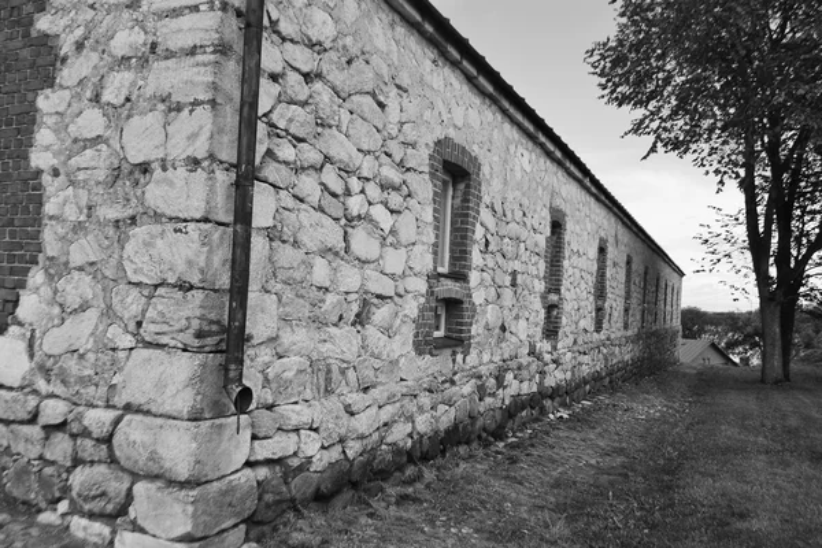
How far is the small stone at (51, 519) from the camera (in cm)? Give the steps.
Opposite edges: (36, 517), (63, 521)
True size ≈ 14.4 cm
Size in pixels = sqrt((63 - 36)^2 + (521 - 517)^2) = 27 px
Focal length ≈ 610 px
Distance = focal length * true size / size in pixels = 610 * 14.4 / 27 = 325.3 cm
